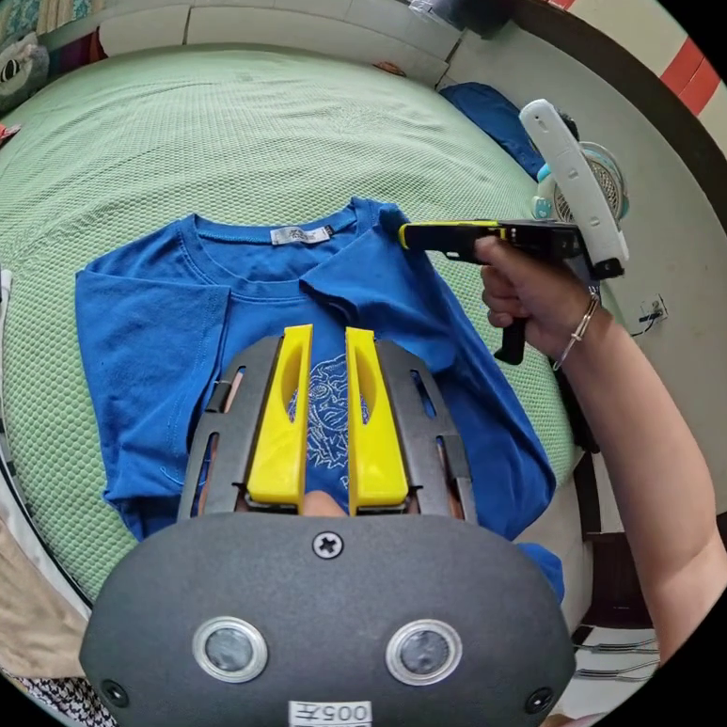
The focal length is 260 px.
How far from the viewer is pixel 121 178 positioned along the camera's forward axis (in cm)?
20.6

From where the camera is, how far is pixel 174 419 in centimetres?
16.4

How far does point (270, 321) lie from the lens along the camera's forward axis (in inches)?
9.89

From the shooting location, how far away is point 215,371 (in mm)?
210

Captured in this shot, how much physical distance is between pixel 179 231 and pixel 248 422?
0.894 ft

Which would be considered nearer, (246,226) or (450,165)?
(246,226)

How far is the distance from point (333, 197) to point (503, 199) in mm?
552

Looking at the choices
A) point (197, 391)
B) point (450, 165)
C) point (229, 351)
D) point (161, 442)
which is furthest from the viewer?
point (450, 165)

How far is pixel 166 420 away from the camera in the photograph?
16.4 cm

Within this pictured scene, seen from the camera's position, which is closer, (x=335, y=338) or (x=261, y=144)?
(x=335, y=338)

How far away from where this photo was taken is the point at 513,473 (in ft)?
1.053

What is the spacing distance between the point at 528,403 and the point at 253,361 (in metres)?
0.420

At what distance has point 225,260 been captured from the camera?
246 mm

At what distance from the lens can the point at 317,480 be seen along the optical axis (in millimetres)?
231

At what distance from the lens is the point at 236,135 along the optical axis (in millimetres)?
311

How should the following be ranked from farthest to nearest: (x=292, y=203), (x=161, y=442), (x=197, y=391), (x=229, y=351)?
(x=292, y=203)
(x=229, y=351)
(x=197, y=391)
(x=161, y=442)

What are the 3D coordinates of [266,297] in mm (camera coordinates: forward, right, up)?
(257, -101, 68)

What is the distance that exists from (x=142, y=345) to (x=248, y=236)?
6.66 inches

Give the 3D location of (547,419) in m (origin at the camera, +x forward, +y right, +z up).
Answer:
(0.388, 0.315, -0.099)

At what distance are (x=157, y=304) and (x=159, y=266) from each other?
0.048 m

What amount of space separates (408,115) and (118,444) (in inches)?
42.28

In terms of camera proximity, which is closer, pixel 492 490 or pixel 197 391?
pixel 197 391

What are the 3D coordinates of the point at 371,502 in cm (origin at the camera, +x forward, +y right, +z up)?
(6.6, 0.3, -3.7)
